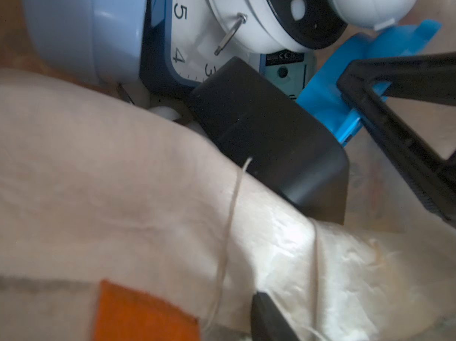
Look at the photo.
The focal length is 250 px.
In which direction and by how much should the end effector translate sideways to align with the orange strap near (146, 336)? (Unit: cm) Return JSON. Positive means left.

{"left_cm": 1.5}

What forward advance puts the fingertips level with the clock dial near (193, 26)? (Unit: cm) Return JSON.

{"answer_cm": 14.5}

